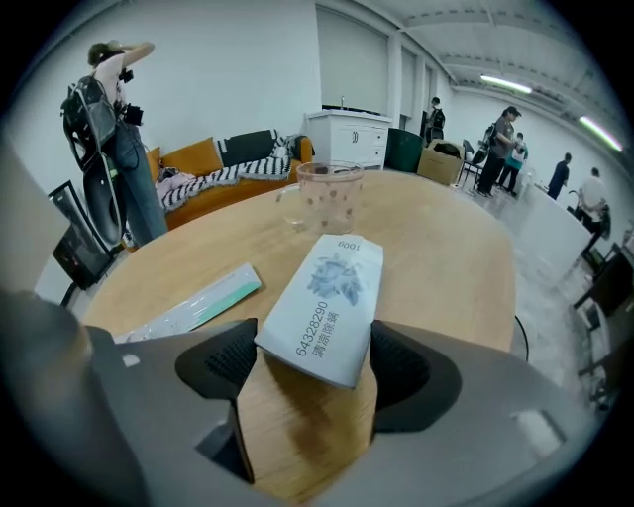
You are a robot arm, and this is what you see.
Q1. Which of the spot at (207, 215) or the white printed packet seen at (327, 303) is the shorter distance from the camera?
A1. The white printed packet seen at (327, 303).

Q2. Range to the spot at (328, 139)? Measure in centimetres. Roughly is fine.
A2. 135 centimetres.

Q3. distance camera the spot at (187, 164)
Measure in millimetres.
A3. 987 millimetres.

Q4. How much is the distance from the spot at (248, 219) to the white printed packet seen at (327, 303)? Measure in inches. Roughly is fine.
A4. 9 inches.

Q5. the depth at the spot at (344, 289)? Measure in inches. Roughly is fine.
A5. 4 inches.

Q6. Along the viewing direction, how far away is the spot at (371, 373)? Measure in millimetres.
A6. 90 millimetres.

